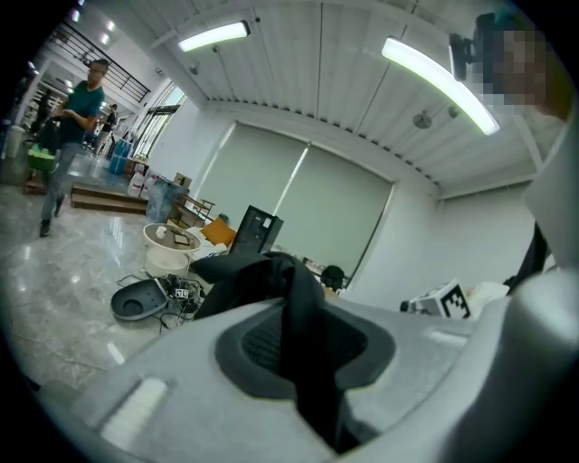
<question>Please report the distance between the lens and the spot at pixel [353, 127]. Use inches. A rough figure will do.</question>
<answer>74</answer>
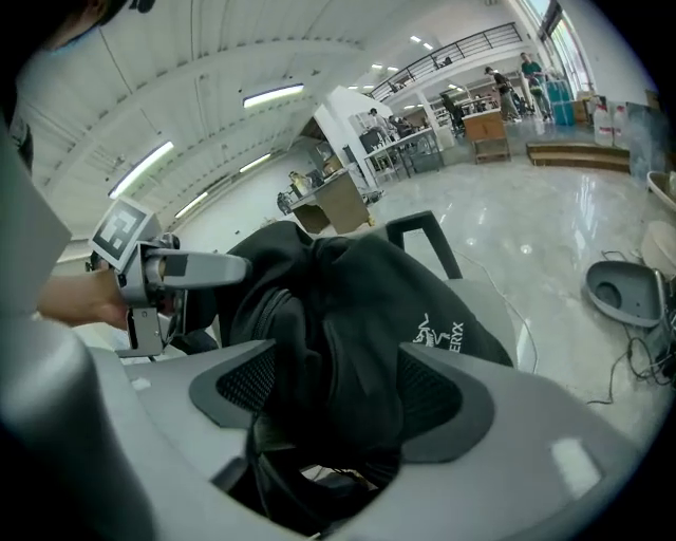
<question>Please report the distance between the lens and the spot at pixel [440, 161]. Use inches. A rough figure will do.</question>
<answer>90</answer>
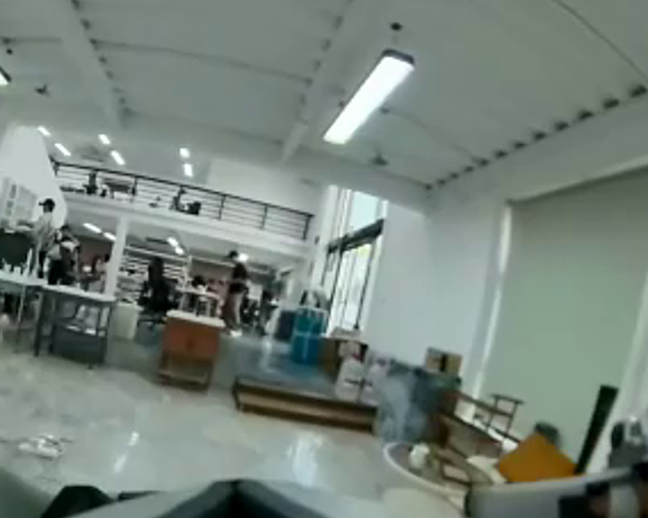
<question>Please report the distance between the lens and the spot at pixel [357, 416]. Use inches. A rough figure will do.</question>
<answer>134</answer>
